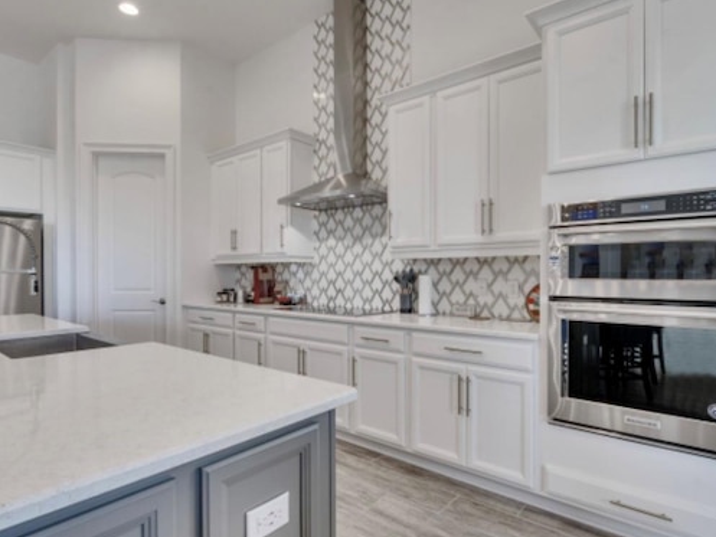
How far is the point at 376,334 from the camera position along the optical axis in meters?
2.91

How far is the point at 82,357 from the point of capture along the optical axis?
1574 mm

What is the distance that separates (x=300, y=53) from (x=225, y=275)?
2.43 metres

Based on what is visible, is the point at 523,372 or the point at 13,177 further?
the point at 13,177

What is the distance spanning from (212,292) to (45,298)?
1618mm

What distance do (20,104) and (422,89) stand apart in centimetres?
462

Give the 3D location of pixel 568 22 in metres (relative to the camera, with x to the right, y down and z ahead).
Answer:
(1.00, -1.18, 2.11)

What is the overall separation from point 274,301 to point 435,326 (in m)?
2.25

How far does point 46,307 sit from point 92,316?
51cm

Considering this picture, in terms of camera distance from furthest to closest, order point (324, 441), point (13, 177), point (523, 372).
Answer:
point (13, 177) → point (523, 372) → point (324, 441)

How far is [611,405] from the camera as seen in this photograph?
78.7 inches

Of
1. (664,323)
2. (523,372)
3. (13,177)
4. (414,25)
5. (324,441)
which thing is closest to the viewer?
(324,441)

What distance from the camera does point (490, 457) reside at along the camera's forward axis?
7.85 ft

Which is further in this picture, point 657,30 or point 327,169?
point 327,169

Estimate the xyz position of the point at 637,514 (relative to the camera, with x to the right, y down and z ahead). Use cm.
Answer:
(122, 107, 192)

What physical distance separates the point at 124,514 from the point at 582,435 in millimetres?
2003

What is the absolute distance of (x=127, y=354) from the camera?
164cm

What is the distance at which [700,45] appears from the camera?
1.79 m

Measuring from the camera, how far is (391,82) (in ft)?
11.8

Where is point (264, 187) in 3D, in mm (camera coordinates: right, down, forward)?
(-876, -754, 4125)

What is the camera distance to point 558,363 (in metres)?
2.14

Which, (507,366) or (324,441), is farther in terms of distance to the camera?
(507,366)

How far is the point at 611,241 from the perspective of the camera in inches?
78.2
